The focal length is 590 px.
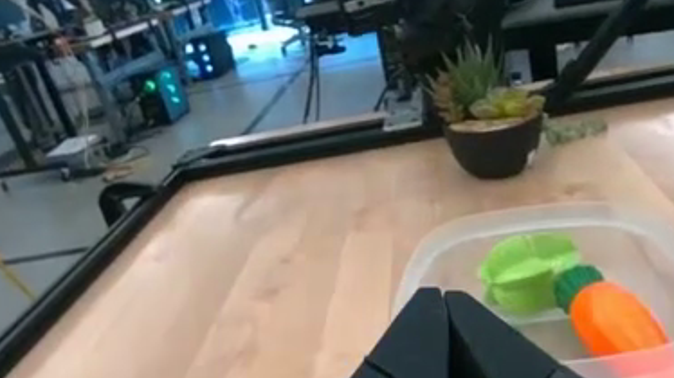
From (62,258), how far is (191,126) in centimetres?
175.1

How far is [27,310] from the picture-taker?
530mm

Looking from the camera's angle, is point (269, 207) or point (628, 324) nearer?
point (628, 324)

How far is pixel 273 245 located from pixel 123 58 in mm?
4811

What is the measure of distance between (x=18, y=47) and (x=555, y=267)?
4.722 metres

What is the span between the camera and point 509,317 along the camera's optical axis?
358mm

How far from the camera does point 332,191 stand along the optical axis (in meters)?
0.659

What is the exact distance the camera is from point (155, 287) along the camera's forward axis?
54.5 centimetres

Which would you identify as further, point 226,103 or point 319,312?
point 226,103

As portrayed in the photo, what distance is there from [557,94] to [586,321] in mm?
477

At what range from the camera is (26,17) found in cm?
439.9

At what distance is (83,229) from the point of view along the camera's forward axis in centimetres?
337.6

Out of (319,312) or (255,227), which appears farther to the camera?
(255,227)

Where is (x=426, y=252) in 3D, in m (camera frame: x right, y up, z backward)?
(0.060, -0.043, -0.386)

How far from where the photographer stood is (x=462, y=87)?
589 mm

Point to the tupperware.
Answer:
[563, 314]

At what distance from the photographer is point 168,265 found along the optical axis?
58.4 centimetres

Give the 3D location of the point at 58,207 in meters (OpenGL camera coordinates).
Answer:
(-1.733, -0.125, -3.831)
